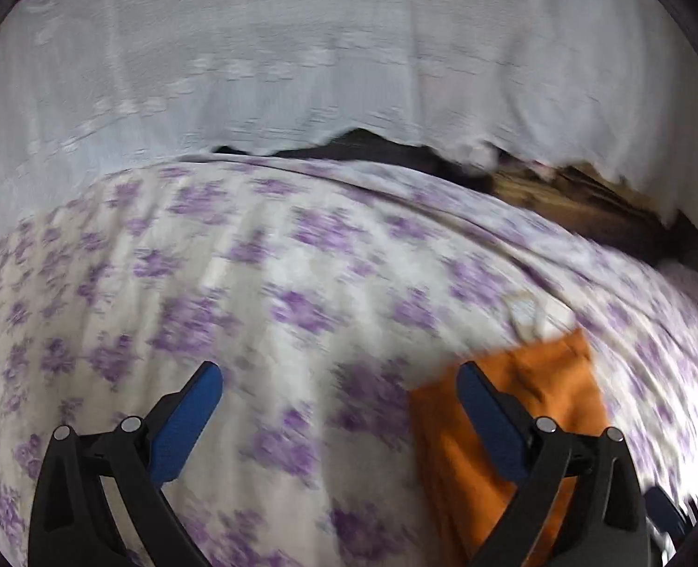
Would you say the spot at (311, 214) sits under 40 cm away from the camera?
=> yes
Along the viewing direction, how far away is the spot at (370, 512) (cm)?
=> 13.2 cm
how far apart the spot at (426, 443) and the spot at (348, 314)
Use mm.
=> 116 mm
